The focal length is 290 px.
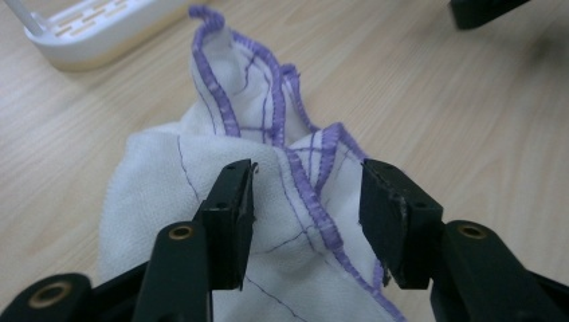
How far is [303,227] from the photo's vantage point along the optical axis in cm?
11.8

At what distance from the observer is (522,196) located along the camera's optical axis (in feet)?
0.555

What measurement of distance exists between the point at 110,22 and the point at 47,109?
0.079 m

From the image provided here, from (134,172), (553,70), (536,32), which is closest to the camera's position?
(134,172)

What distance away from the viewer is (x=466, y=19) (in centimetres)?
17.7

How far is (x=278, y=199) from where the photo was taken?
0.124 meters

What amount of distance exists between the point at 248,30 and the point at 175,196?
17.8cm

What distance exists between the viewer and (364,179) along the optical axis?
9.8 centimetres

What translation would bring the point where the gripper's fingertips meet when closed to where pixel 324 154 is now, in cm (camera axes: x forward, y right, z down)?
(3.9, 1.1, -1.1)

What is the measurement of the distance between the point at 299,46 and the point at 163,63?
0.364ft

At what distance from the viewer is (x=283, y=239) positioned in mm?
118

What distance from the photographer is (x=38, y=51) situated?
9.44 inches

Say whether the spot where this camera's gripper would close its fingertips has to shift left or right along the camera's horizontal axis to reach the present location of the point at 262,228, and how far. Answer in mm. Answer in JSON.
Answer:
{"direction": "left", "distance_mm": 19}

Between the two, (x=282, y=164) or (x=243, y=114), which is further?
(x=243, y=114)

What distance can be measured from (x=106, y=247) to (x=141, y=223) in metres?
0.018

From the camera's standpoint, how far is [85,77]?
22.4 centimetres

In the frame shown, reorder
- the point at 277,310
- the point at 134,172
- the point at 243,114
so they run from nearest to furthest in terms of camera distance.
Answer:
1. the point at 277,310
2. the point at 134,172
3. the point at 243,114

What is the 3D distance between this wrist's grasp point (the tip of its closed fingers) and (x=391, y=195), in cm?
4.0

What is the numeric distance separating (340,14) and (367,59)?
6.3cm

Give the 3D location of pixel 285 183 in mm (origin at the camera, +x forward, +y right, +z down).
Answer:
(127, 0, 10)

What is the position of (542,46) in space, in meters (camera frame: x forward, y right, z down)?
(0.239, 0.213, -0.095)

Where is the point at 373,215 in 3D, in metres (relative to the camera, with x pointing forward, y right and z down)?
(0.090, 0.028, 0.017)

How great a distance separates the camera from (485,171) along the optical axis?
0.178 meters

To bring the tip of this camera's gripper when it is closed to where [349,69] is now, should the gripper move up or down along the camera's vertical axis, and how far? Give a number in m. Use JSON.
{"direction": "up", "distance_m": 0.079}

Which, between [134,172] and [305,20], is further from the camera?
[305,20]

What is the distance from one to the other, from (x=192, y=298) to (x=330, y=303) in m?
0.081
